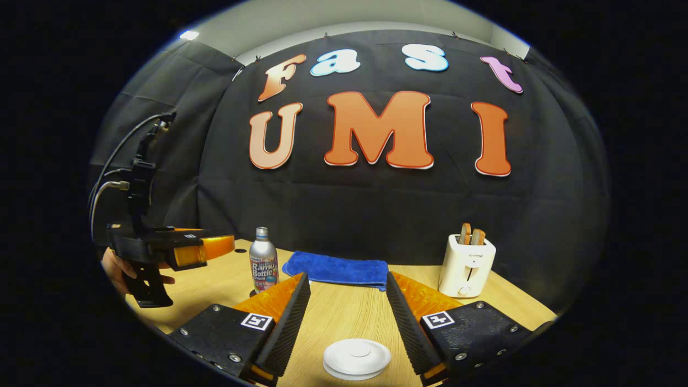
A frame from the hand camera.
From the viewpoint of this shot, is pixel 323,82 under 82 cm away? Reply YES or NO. YES
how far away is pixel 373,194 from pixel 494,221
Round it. Somewhere around 45 cm.
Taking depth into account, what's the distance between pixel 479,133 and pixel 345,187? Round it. Just about 51 cm.
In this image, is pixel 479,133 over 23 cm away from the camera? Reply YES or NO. YES
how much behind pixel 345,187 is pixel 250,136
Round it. Looks like 12 cm.
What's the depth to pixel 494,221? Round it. Somewhere near 43 cm.
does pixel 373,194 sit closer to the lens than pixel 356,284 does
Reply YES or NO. NO
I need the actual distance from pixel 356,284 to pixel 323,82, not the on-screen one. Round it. Estimated: 85 cm.
